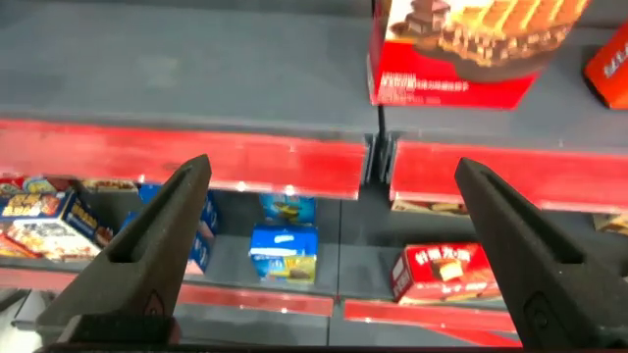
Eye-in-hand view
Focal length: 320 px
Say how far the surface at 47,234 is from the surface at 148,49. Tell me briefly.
roughly 40.4 cm
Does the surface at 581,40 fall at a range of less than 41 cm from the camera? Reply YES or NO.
YES
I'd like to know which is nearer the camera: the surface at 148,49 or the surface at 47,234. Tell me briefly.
It looks like the surface at 148,49 is nearer.
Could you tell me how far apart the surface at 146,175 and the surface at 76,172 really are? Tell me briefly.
Roughly 5.5 cm in a straight line.
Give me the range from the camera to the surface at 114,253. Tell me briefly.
Depth: 7.8 cm.
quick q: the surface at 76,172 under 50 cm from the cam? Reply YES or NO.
YES
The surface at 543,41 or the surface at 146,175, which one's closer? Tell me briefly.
The surface at 543,41 is in front.
